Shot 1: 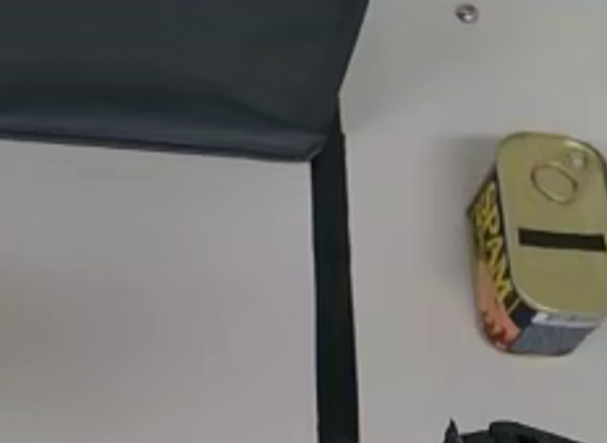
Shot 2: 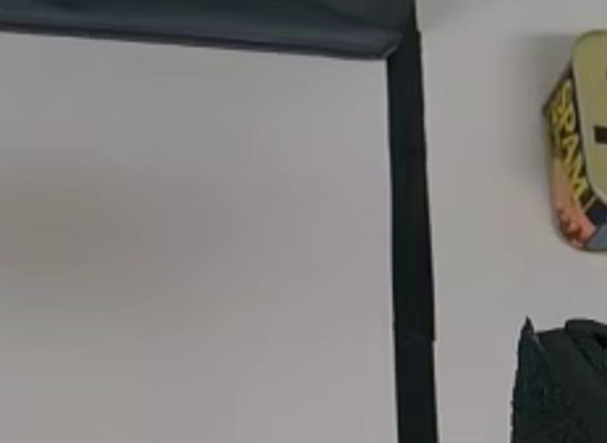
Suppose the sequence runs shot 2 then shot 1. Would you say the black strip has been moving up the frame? no
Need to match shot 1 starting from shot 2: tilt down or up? up
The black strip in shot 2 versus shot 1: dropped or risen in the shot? risen
